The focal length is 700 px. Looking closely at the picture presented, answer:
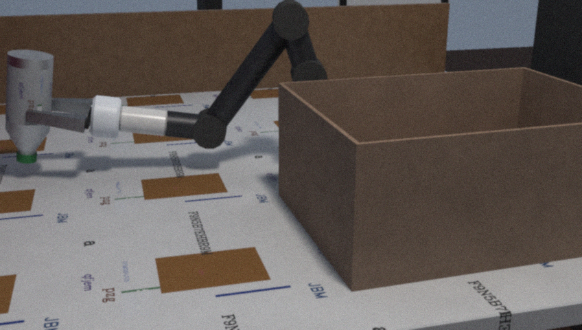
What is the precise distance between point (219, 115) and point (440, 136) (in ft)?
1.484

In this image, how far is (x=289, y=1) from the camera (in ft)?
3.416

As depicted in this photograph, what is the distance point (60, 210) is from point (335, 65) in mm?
921

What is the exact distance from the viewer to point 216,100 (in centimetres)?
110.0

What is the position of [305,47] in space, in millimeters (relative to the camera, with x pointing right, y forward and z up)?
(22, 1047, 176)

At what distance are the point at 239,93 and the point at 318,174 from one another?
290 millimetres

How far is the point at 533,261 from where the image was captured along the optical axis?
82.9cm

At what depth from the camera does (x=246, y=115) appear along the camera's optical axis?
57.83 inches

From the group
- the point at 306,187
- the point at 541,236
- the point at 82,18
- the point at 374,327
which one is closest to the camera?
the point at 374,327

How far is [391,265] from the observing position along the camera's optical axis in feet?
2.534

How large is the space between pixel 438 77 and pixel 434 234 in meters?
0.349

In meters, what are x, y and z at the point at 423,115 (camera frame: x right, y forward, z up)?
(0.202, 1.061, 0.076)

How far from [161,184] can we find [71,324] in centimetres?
39.7

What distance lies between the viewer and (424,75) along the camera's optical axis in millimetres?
1040

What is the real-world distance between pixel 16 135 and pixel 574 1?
1.331 metres

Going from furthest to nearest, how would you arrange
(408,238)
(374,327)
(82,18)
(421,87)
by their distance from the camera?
(82,18) → (421,87) → (408,238) → (374,327)

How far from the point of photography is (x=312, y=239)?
89.3cm

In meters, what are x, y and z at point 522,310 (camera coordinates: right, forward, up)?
(0.244, 0.733, -0.153)

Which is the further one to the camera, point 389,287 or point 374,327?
point 389,287

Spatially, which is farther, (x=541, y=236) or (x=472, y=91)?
(x=472, y=91)

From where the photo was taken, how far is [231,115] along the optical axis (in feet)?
3.615

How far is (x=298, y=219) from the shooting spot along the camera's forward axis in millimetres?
947

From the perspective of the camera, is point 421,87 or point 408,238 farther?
point 421,87
